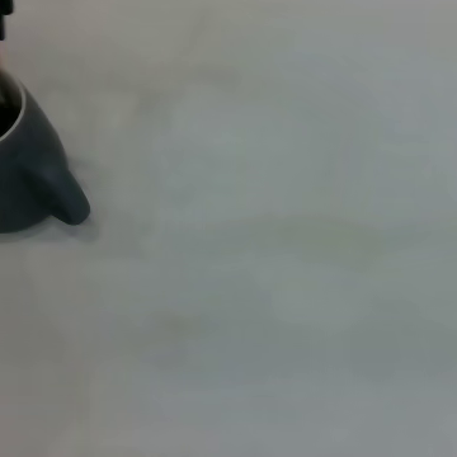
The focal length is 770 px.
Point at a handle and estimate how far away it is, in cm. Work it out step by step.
Pixel: (52, 182)
Endpoints: (41, 203), (76, 180)
Size in the image = sqrt((76 - 41)^2 + (203 - 180)^2) = 42 px
Actual size: about 2.9 cm
Depth = focal length * actual size / size in the image = 770 * 2.9 / 42 = 53.2 cm
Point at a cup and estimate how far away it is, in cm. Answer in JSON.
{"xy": [4, 184], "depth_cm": 51.2}
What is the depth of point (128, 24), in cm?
65.6
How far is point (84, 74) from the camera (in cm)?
62.8
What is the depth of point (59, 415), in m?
0.488
